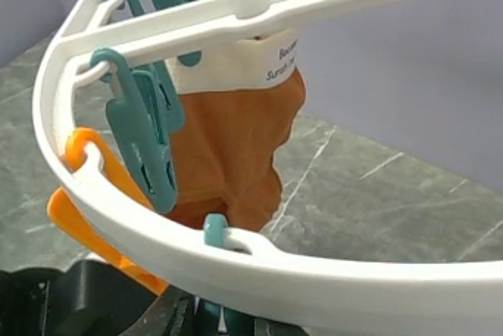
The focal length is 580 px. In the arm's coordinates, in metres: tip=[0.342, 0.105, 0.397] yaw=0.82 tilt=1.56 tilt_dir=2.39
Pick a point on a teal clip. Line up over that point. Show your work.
Teal clip: at (136, 114)
Spot straight below the gripper: (225, 289)
Gap right in the picture ~ -0.034 m
Gap up in the picture ~ 0.073 m
Picture right, in the arm's axes = (cos(yaw), sin(yaw)) = (cos(0.82), sin(0.82)) = (0.682, 0.731)
Picture up, in the arm's axes = (-sin(yaw), cos(yaw)) = (-0.731, 0.682)
Move = gap right * picture right + gap up * picture up = -0.034 * (0.682, 0.731) + 0.073 * (-0.731, 0.682) = (-0.077, 0.025) m
Target = tip + move = (0.342, 0.105) + (-0.077, 0.025) = (0.265, 0.130) m
Length of the move = sqrt((-0.077)**2 + 0.025**2) = 0.081 m
Lined up already (within 0.02 m)? 0.081 >= 0.02, so no
